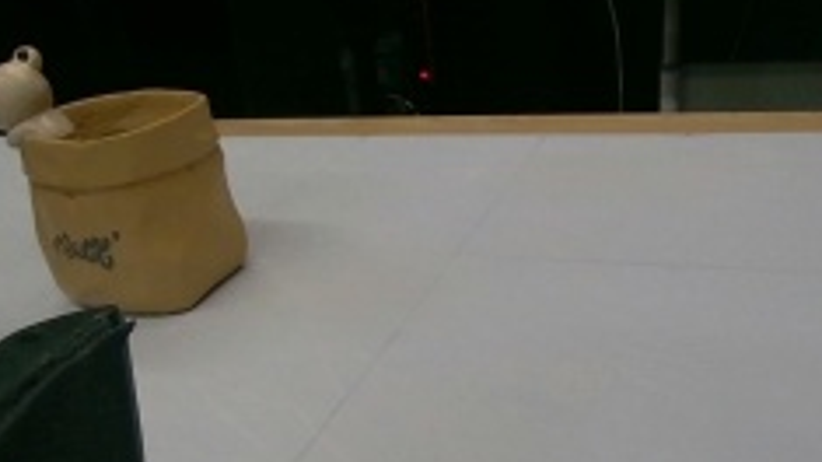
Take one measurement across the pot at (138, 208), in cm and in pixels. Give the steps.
Real size ~ 8.1 cm
Edge pixels: (31, 212), (213, 131)
Size in the image = sqrt((213 - 31)**2 + (212 - 131)**2) = 199 px
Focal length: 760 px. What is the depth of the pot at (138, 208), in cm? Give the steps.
Depth = focal length * real size / size in the image = 760 * 8.1 / 199 = 30.9 cm
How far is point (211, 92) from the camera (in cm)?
154.4
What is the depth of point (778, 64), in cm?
156.6
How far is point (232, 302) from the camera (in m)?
0.318
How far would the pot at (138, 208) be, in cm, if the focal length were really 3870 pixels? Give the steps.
Depth = focal length * real size / size in the image = 3870 * 8.1 / 199 = 157.5 cm
